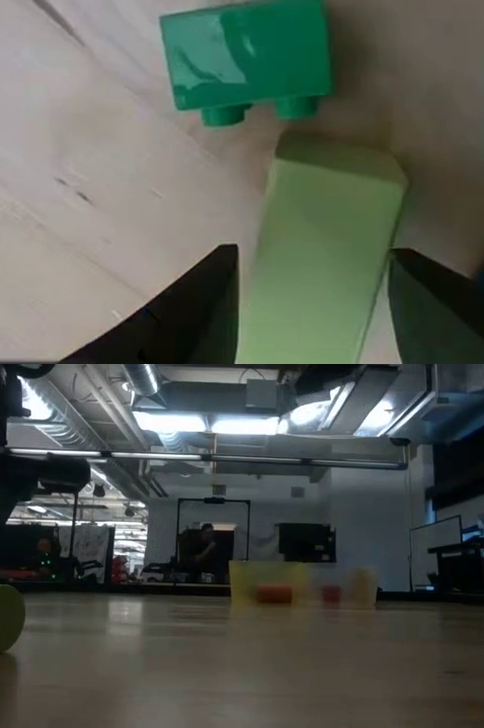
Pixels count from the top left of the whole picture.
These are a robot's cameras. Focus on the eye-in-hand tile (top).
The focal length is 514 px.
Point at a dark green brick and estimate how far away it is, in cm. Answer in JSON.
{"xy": [242, 54], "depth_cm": 10.2}
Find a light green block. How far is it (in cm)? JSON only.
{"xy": [321, 265], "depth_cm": 11.5}
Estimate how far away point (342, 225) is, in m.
0.11
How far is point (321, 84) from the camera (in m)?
0.10
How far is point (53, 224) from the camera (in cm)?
15.0
